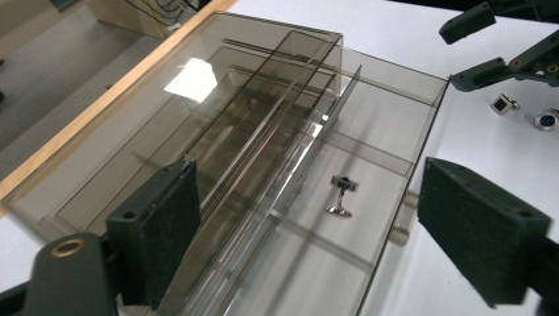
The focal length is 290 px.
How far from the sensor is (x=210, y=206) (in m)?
0.162

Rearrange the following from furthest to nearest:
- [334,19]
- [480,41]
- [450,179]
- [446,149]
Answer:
1. [334,19]
2. [480,41]
3. [446,149]
4. [450,179]

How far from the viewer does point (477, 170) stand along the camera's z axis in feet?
0.857

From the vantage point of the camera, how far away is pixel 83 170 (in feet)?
0.709

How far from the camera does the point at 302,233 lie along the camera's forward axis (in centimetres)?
24.9

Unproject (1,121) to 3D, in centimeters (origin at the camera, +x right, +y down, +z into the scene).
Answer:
(-128.0, -16.8, 131.0)

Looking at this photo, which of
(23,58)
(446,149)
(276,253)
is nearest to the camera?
(276,253)

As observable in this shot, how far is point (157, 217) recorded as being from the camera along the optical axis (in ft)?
0.225

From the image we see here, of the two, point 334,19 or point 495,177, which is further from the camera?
point 334,19

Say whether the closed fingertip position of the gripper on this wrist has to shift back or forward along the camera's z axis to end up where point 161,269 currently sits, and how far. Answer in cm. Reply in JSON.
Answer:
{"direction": "back", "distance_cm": 4.2}

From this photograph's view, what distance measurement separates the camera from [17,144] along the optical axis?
1220 mm

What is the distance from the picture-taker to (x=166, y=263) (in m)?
0.074

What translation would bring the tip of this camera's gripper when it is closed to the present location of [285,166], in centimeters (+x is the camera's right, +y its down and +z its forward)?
(-0.5, -0.1, 11.2)

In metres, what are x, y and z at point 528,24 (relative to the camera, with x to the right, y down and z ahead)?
(0.312, -0.168, 0.358)

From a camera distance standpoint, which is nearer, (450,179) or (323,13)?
(450,179)

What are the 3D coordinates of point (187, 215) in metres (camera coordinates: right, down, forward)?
(-0.028, 0.017, 0.087)

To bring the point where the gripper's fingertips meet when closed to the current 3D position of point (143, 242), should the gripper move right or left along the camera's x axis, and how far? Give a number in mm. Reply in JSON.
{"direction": "left", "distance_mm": 40}

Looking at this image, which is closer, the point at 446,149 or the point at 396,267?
the point at 396,267

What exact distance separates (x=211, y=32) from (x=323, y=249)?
0.235 meters

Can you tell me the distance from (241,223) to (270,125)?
2.73 inches

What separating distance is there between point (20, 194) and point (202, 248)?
127mm

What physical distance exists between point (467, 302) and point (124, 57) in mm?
1706

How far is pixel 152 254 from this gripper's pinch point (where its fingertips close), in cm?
6.3

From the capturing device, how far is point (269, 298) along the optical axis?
224 millimetres

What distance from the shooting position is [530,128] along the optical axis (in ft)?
0.915

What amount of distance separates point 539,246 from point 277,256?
0.656 ft
